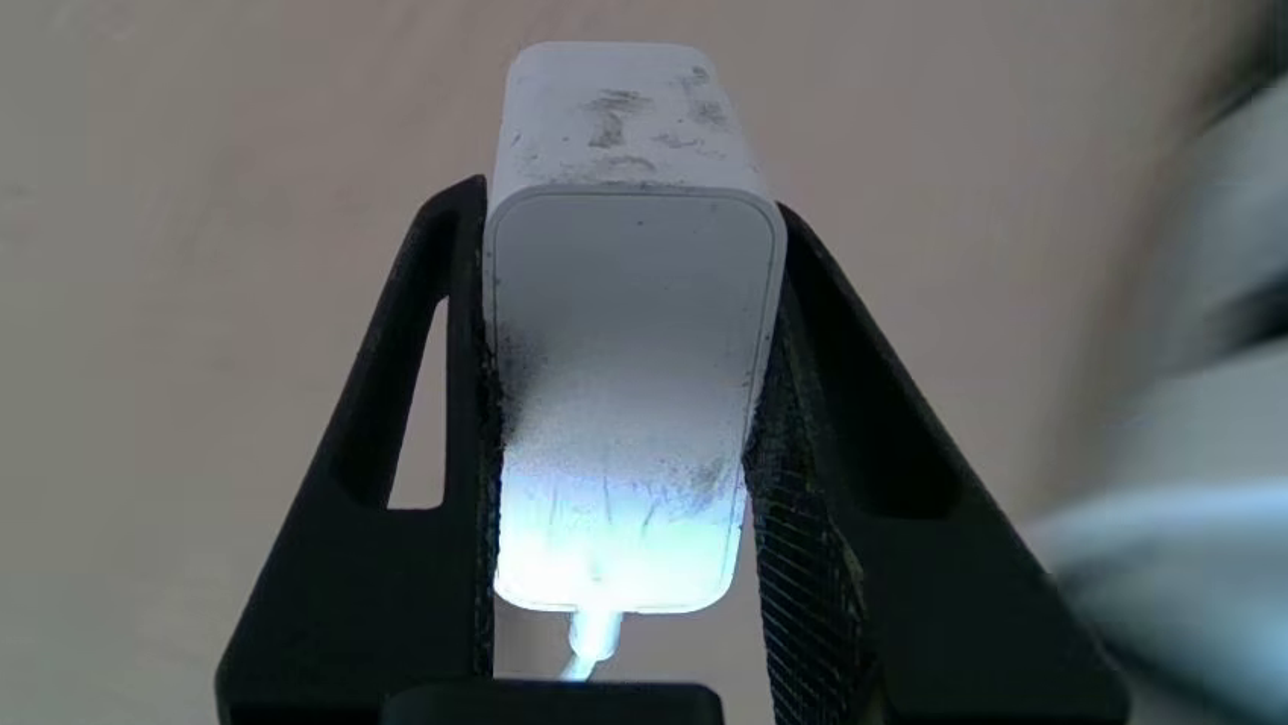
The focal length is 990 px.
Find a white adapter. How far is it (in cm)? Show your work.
Position in the image: (634, 232)
Edges: (495, 356), (766, 356)
Size in the image = 766 - 495 = 271 px
Physical size ~ 2.7 cm
Depth = focal length * physical size / size in the image = 990 * 2.7 / 271 = 9.9 cm
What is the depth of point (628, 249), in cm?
9.4
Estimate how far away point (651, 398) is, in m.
0.10
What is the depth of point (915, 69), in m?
0.32
